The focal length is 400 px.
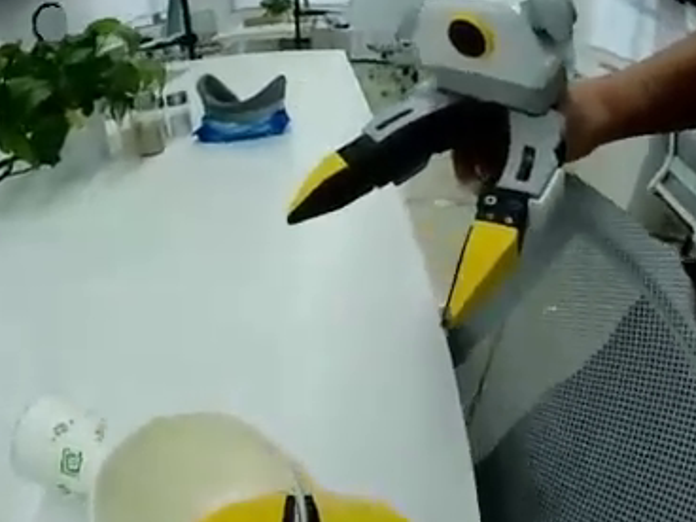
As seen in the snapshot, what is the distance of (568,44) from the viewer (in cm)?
17.9

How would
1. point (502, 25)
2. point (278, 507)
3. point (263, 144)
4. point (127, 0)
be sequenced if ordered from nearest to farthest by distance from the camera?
point (278, 507) < point (502, 25) < point (263, 144) < point (127, 0)

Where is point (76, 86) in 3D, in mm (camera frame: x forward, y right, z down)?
(510, -436, -312)

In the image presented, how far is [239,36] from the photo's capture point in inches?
122.76

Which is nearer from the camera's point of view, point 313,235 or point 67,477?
point 67,477

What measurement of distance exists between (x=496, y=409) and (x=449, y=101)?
23.1 centimetres

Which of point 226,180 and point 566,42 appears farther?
point 226,180

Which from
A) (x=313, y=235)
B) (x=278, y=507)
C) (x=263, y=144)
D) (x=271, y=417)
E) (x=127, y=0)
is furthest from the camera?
(x=127, y=0)

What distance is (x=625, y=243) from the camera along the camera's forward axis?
23.1 centimetres

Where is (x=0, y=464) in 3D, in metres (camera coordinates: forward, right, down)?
(0.200, -0.279, 0.160)

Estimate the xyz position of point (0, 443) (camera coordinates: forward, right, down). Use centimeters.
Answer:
(21.5, -29.0, 14.8)

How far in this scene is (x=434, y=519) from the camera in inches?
8.50

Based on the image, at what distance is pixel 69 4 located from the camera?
3.641 metres

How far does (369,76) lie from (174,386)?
4747 millimetres

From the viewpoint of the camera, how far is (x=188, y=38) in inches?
70.99

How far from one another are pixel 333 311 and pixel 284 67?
4.122 feet

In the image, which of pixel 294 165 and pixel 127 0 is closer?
pixel 294 165

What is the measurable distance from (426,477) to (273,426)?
0.116 m

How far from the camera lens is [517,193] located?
175 millimetres

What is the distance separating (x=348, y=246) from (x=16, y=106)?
571 mm

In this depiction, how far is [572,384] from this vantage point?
9.84 inches

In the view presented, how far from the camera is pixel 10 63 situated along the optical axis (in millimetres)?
441

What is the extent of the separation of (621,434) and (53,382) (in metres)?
0.451
